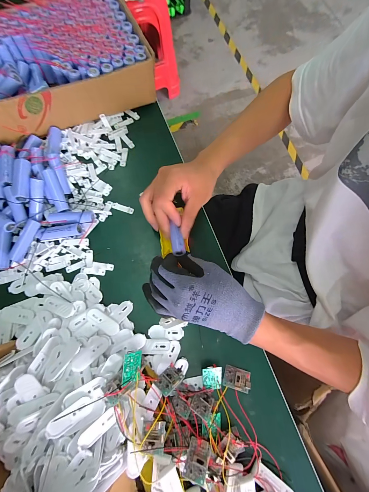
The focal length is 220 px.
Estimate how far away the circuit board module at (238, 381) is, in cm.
30.3
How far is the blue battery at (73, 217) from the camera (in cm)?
34.5
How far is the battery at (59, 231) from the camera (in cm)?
33.6
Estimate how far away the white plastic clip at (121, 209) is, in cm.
36.6
